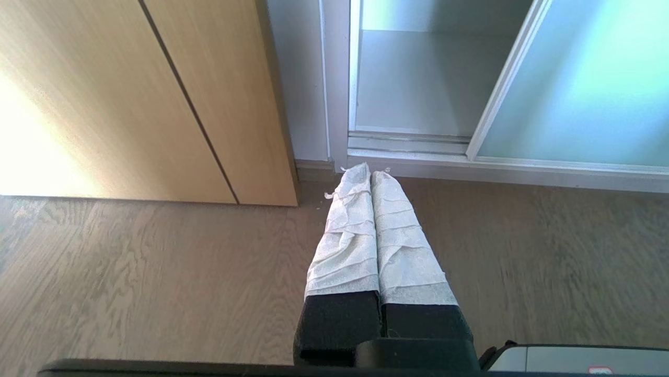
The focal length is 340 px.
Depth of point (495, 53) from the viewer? The camera is separated from point (495, 53) by 43 inches.
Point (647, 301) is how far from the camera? Measured from the camera, point (647, 301) is 29 inches away.
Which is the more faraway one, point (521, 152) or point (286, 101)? Comparing point (521, 152) with point (286, 101), the object at greater depth is point (521, 152).
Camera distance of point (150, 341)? The distance between the lens and point (150, 341) is 27 inches.
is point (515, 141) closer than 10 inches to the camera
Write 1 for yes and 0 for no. 0
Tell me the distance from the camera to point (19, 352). The depth at point (19, 352) is 27 inches.
